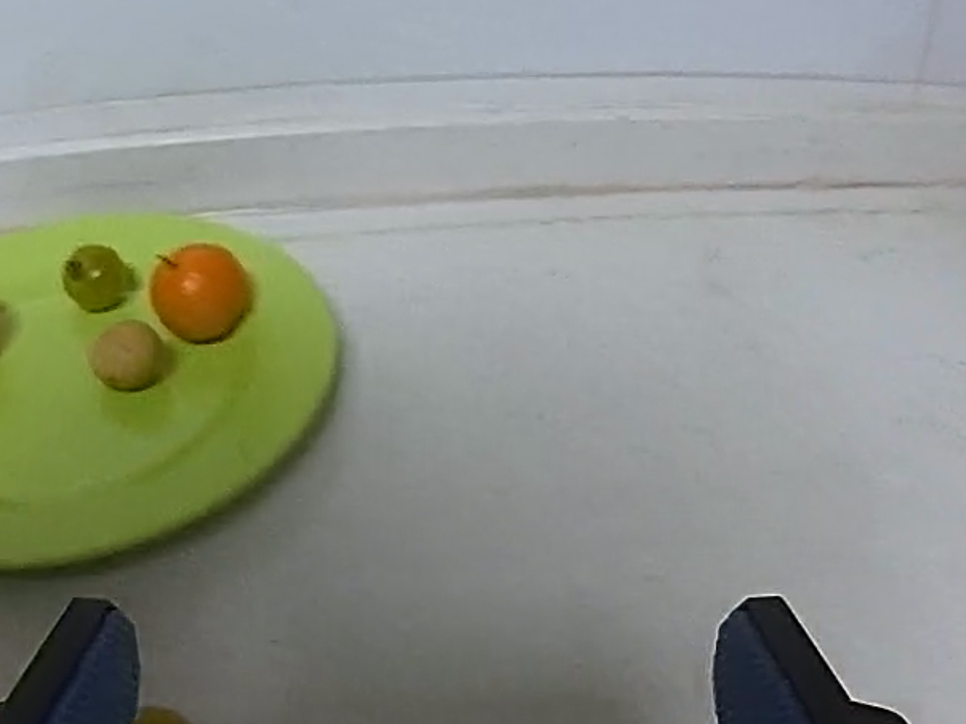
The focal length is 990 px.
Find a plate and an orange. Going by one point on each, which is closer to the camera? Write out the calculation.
Plate: pixel (7, 465), depth ≈ 34.0 cm
Orange: pixel (202, 290), depth ≈ 38.3 cm
Compare the depths: 34.0 < 38.3
Closer to the camera: plate
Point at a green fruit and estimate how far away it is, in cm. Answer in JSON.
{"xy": [95, 276], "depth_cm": 40.5}
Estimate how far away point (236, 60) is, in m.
0.467
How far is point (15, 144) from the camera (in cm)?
47.1
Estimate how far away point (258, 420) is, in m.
0.346
